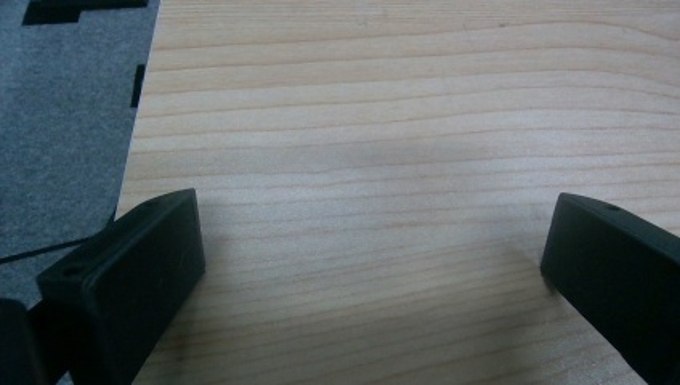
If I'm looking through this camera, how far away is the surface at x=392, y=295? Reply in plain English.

That's 4.0 in.

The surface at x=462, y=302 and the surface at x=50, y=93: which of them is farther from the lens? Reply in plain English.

That's the surface at x=50, y=93.

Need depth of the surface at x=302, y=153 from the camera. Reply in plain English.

Around 4.6 in.

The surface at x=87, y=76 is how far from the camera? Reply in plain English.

Roughly 35.0 in from the viewpoint.

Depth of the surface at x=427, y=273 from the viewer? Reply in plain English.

I'd estimate 4.1 in.

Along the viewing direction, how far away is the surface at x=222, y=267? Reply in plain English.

The surface at x=222, y=267 sits about 4.1 in away.

